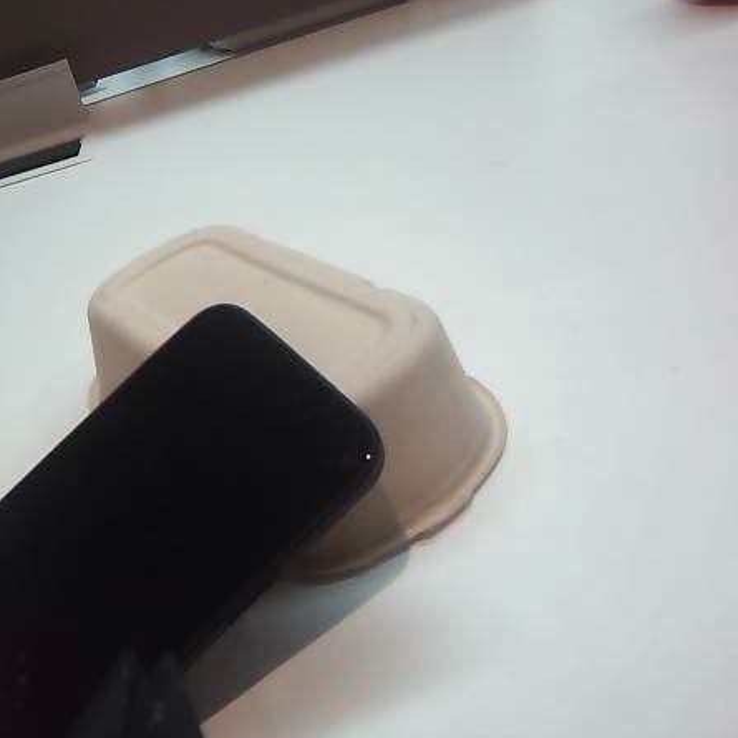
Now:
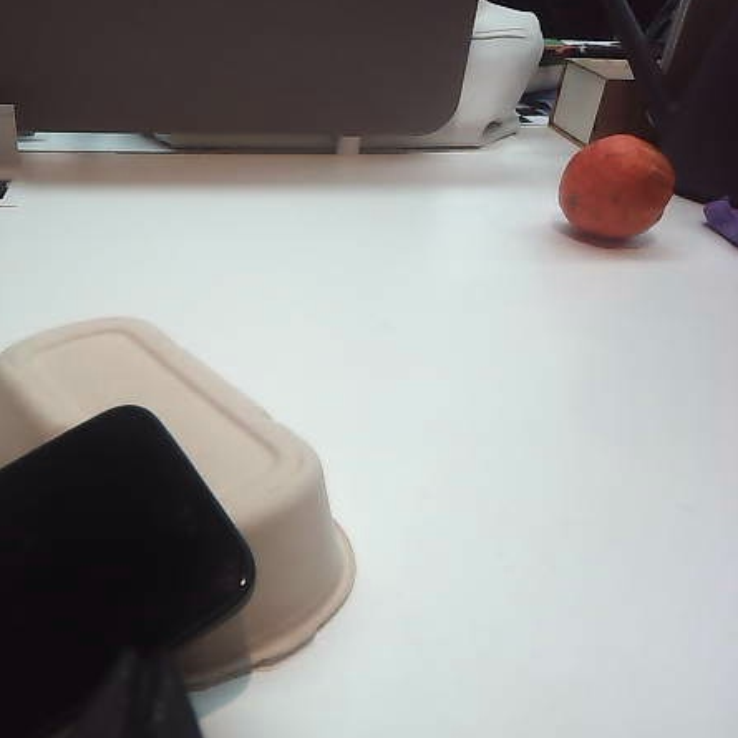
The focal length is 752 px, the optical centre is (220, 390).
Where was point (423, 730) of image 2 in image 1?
[614, 572]
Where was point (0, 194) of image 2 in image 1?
[76, 152]
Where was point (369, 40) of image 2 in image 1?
out of view
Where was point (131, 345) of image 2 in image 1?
[217, 252]
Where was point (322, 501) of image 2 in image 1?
[447, 356]
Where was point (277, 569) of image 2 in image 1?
[412, 437]
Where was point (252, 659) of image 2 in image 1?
[409, 534]
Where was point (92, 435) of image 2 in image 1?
[185, 345]
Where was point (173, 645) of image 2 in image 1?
[310, 532]
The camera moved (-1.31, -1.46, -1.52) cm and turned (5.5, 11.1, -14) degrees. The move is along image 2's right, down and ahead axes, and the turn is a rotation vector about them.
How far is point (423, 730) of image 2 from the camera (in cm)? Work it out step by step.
In image 1: (614, 572)
Lens distortion: small
Corrected for the turn = (614, 572) rotated by (-5.5, -11.1, 14) degrees = (394, 704)
Disparity in x = 394 - 423 = -29 px
Pixels from centre = 394 - 220 = 174 px
Depth = (focal length * move right - pixels from centre * move ahead) / disparity = (752 * (-1.31) - 174 * (-1.52)) / (-29) = (-985.12 - (-264.48)) / (-29) = -720.64 / (-29) = 24.8 cm
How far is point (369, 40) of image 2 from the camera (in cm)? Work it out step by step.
In image 1: out of view, so can't triangulate
Depth by eye: about 70.9 cm
